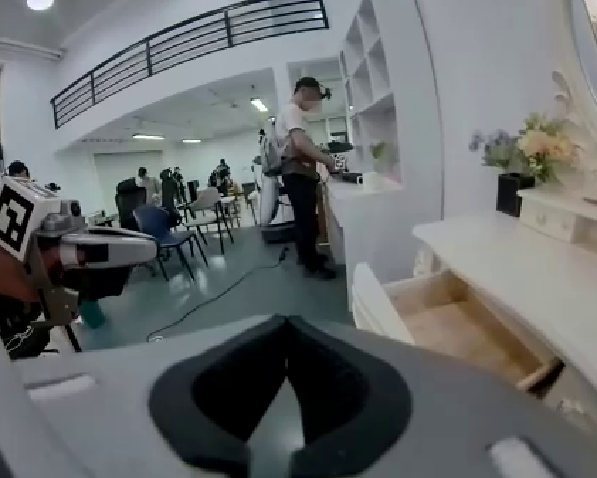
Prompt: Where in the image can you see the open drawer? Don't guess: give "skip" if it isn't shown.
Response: x=462, y=335

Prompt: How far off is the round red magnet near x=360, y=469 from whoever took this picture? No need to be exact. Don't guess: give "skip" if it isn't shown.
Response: skip

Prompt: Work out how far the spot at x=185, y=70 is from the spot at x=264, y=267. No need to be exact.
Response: About 3.4 metres, straight-line.

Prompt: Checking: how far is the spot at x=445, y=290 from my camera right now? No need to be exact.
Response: It's about 0.5 metres away.

